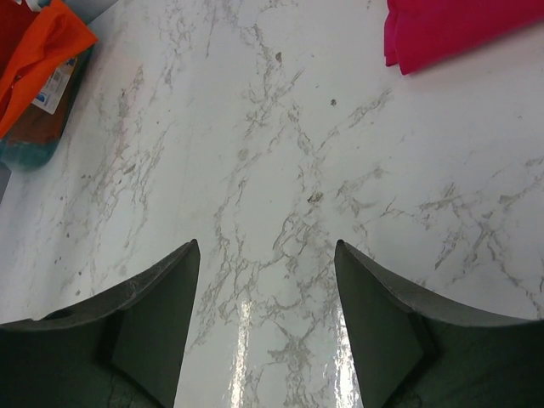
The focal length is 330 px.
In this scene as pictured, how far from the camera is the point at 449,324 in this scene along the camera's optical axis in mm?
60

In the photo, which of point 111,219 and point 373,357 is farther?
point 111,219

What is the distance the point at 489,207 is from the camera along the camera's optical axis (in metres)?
0.189

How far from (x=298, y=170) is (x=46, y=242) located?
0.450m

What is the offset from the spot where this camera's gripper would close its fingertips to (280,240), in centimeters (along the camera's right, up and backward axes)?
(1.0, -0.8, -11.5)

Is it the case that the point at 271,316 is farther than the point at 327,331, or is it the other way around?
the point at 271,316

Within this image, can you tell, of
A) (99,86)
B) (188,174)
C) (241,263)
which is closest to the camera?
(241,263)

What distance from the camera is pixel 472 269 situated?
0.185 metres

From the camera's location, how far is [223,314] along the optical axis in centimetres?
27.5

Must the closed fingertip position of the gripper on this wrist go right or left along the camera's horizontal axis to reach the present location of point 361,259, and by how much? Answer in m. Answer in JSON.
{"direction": "right", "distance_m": 0.035}

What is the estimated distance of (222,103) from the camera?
36.1 cm

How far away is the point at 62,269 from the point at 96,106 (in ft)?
0.908

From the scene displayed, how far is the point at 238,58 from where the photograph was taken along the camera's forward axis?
370 mm

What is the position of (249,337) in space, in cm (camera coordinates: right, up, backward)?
(-1.6, -10.2, -25.4)

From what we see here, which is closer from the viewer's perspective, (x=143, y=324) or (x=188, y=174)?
(x=143, y=324)

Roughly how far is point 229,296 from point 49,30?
0.548 meters

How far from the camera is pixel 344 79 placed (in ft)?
0.906

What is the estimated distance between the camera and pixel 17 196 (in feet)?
2.143

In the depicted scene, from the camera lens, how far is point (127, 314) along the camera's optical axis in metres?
0.076

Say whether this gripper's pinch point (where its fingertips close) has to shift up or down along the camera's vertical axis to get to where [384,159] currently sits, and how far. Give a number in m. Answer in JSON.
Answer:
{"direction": "up", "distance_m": 0.053}

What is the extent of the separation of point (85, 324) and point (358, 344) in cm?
8.8

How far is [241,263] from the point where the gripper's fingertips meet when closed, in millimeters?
135

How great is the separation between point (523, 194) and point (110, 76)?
23.66 inches

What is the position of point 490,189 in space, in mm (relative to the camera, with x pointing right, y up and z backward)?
(128, 9, -192)

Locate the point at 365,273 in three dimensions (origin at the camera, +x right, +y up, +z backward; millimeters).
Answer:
(30, -22, -105)

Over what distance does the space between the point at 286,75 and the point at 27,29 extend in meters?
0.500

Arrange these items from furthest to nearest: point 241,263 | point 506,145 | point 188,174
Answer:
1. point 188,174
2. point 241,263
3. point 506,145
